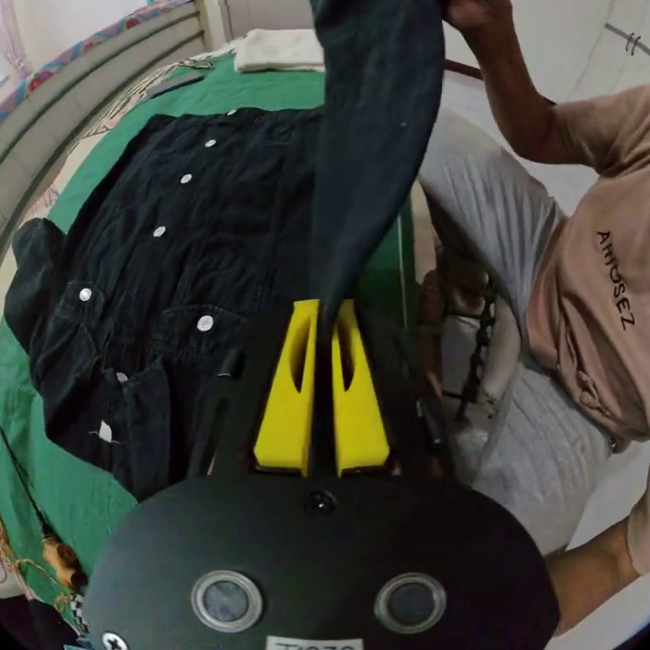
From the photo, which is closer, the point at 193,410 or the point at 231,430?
the point at 231,430

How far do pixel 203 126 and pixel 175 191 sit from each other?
18.2 centimetres

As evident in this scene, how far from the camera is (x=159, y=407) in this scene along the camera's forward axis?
235 millimetres

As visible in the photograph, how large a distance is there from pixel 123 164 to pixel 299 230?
416mm

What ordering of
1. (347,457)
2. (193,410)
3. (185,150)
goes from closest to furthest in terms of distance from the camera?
(347,457)
(193,410)
(185,150)

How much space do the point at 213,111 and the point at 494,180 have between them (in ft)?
1.867

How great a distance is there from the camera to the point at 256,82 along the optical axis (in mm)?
447

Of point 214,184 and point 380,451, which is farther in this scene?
point 214,184

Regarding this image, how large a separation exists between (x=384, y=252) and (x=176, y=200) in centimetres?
30.3

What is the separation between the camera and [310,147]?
1.100ft

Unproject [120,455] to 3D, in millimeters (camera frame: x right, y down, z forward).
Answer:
(-231, 152, 217)

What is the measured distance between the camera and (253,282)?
276 millimetres

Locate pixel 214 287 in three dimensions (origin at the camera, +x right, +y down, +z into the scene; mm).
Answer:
(-127, -42, 278)

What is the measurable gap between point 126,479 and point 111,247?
0.316 meters

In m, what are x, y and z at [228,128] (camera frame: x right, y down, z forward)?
(-0.175, -0.346, 0.358)

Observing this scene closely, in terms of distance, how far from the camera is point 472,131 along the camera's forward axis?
1.018 ft

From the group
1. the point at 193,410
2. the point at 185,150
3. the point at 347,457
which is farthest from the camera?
the point at 185,150

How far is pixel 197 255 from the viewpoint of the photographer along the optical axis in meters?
0.289

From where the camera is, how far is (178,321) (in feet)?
0.867

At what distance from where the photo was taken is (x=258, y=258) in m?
0.284

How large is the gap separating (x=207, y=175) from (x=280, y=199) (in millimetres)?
134

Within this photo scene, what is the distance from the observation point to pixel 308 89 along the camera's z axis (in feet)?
1.396
